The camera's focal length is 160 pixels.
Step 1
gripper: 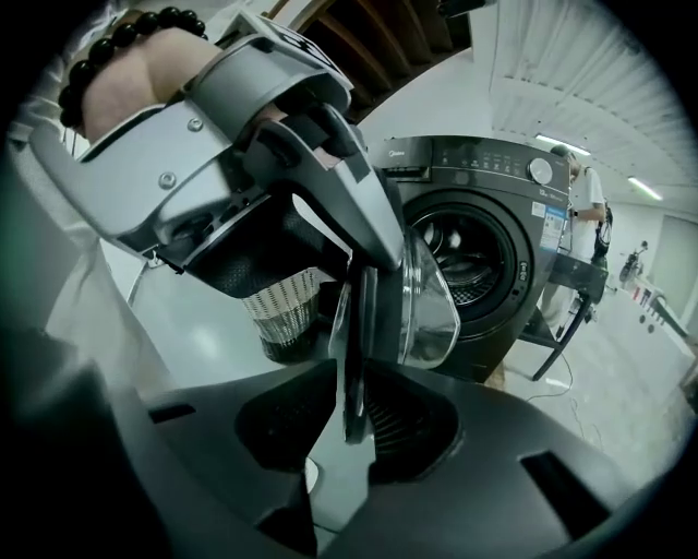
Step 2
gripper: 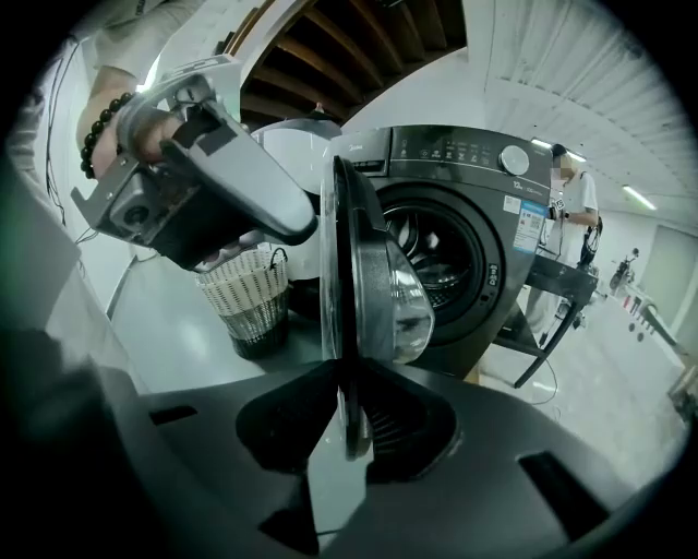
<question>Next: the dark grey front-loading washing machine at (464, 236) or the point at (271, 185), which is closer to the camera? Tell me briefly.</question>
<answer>Closer: the point at (271, 185)</answer>
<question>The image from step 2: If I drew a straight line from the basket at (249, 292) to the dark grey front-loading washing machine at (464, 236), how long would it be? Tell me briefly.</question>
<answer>69.8 cm</answer>
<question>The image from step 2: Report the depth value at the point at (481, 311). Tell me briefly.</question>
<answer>Roughly 37.4 cm from the viewpoint.</answer>
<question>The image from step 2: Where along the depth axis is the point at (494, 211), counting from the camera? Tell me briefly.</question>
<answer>27.7 cm or so.</answer>
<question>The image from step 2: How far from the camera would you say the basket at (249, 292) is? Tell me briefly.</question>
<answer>55.7 cm, roughly.</answer>
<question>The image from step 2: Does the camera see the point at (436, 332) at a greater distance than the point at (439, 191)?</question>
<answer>Yep</answer>
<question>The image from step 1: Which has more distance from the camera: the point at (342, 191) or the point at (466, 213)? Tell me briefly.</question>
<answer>Farther: the point at (466, 213)</answer>
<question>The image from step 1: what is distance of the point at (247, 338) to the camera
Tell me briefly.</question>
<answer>Roughly 80.1 cm from the viewpoint.</answer>
